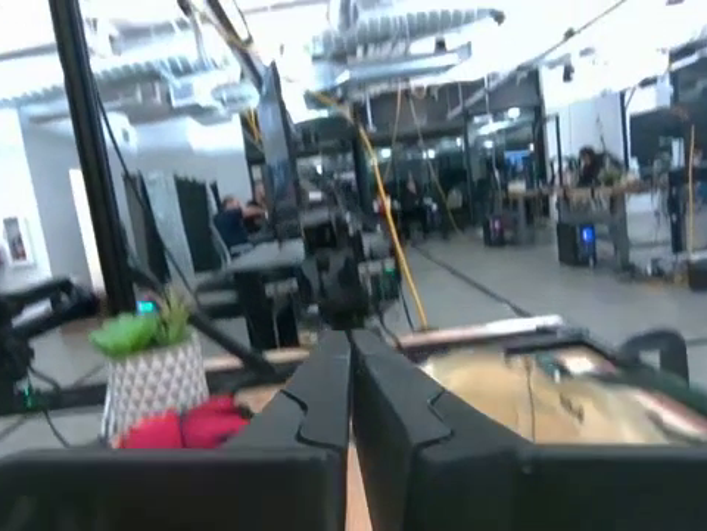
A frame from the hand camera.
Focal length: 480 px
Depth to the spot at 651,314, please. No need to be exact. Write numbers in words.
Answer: Three hundred fifty-two centimetres
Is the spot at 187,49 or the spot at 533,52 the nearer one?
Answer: The spot at 187,49
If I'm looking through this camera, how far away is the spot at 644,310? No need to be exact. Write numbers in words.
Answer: Three hundred sixty-one centimetres
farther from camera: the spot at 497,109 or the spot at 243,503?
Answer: The spot at 497,109
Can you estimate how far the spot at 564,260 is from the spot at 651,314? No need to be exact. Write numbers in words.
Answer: One hundred ninety-three centimetres
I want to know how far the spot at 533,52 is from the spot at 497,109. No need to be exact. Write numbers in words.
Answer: Seventy-two centimetres
